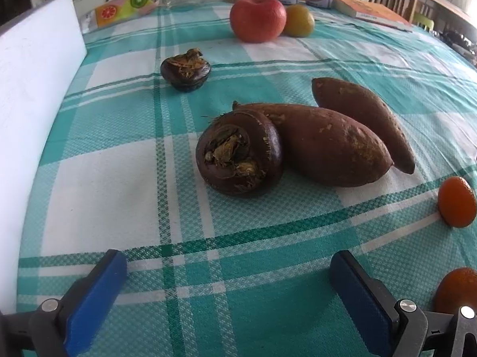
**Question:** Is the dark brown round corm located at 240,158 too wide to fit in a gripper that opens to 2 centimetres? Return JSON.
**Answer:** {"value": true}

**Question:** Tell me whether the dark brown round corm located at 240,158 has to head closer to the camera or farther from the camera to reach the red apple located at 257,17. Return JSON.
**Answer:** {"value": "farther"}

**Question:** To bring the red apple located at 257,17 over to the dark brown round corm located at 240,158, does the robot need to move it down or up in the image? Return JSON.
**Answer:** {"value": "down"}

